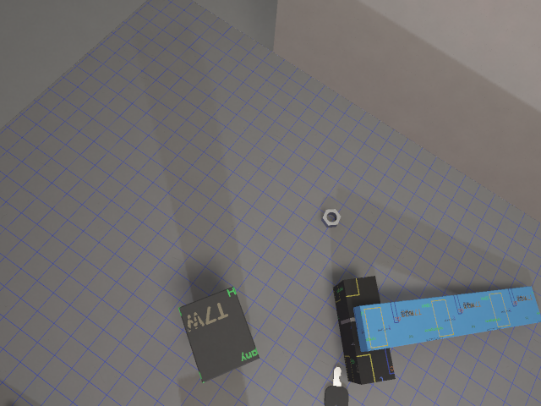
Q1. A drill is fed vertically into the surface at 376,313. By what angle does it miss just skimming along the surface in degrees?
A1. 74

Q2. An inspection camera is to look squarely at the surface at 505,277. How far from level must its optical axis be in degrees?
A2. 90

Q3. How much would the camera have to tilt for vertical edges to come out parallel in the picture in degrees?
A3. 70

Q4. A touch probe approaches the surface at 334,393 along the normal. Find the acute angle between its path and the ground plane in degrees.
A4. 90

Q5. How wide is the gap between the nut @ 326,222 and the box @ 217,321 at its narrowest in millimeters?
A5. 135

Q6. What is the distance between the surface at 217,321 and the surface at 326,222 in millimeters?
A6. 208

